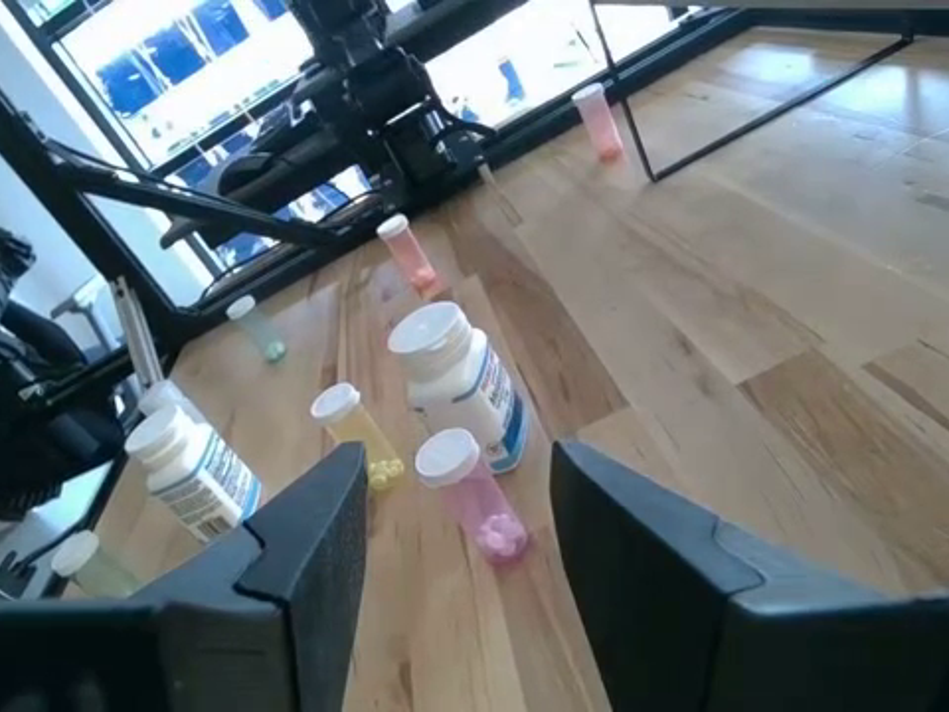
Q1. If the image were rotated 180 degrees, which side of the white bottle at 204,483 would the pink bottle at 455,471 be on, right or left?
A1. left

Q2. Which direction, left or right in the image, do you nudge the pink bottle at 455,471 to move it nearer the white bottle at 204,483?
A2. left

